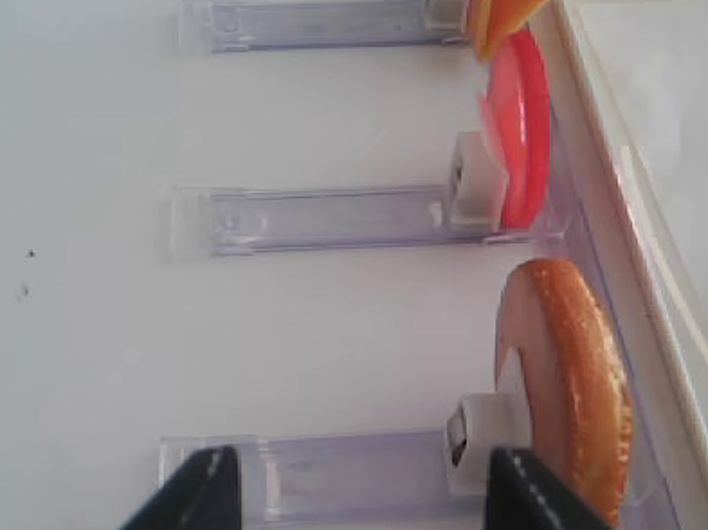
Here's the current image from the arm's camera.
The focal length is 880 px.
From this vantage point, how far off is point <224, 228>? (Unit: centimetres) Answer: 37.1 centimetres
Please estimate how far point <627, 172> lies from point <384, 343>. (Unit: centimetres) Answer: 13.1 centimetres
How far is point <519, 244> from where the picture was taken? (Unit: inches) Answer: 14.2 inches
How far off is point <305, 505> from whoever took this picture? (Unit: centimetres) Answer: 30.3 centimetres
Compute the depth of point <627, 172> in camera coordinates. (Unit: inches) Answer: 14.8 inches
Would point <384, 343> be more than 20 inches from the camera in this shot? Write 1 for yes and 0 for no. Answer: 0
